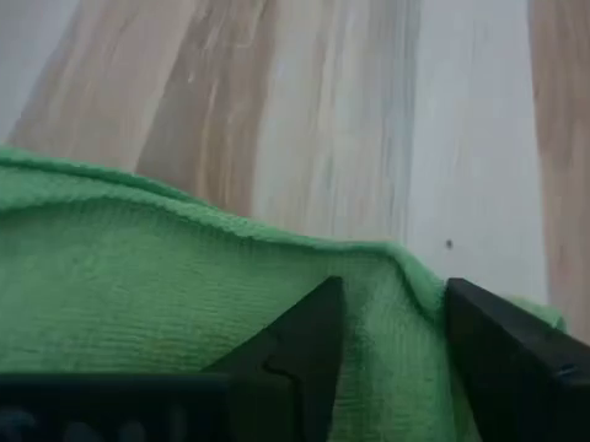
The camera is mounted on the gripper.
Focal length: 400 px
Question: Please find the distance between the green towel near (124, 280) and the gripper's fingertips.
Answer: ~0.07 meters.

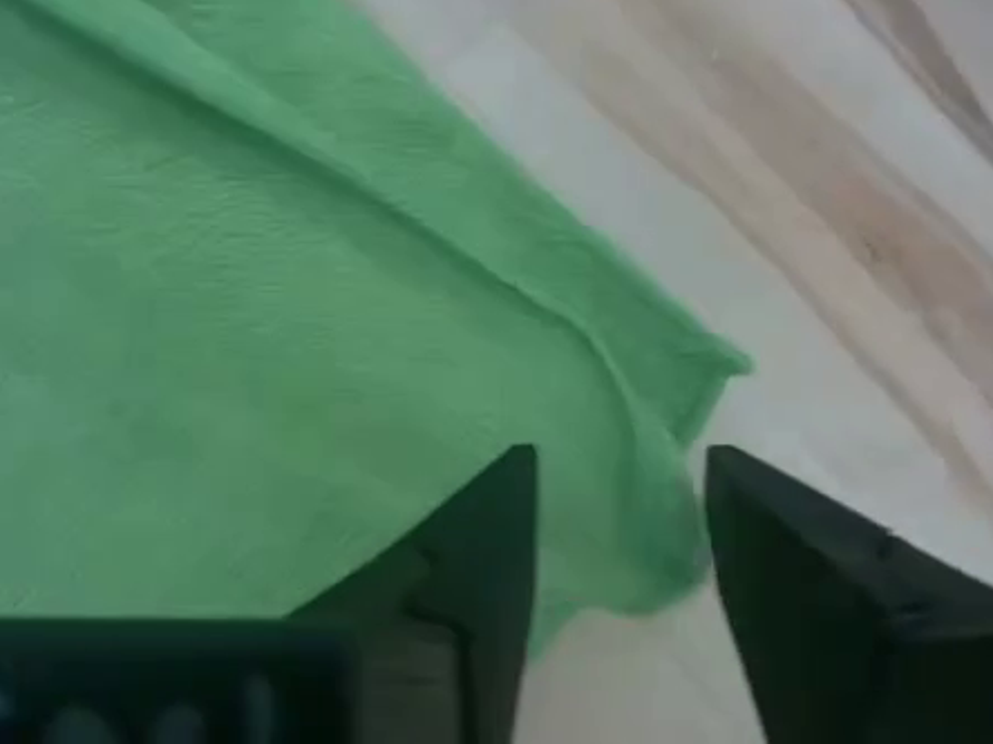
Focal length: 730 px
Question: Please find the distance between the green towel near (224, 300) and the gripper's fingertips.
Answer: ~0.09 meters.

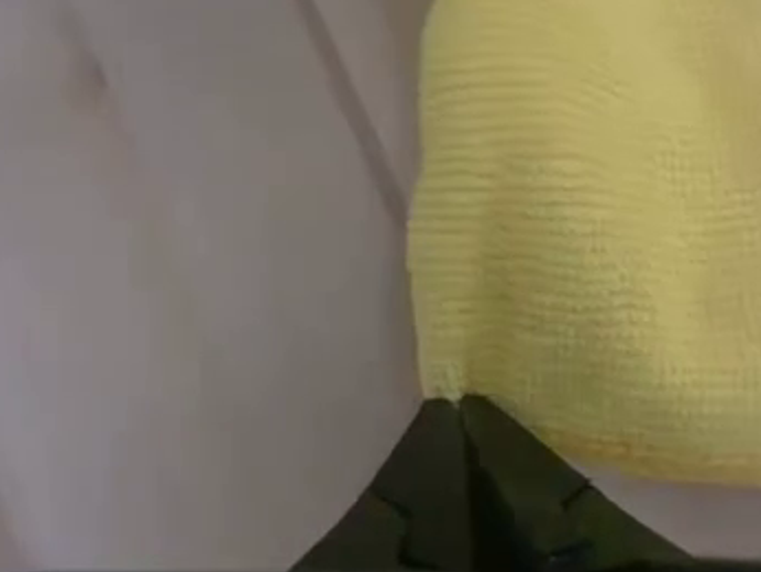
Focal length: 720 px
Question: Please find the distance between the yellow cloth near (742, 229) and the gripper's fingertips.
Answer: ~0.05 meters.

